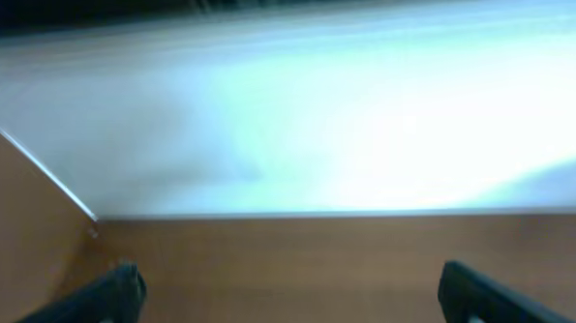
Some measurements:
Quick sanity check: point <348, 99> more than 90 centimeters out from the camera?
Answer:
no
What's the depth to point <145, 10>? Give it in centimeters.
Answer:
About 36.5 centimeters from the camera.
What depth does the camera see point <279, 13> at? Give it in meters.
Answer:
I'd estimate 0.348 meters.
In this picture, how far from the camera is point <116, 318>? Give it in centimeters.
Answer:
Maybe 8.2 centimeters.
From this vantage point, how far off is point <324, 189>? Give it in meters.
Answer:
Approximately 0.578 meters.
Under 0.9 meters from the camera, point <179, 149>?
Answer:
yes
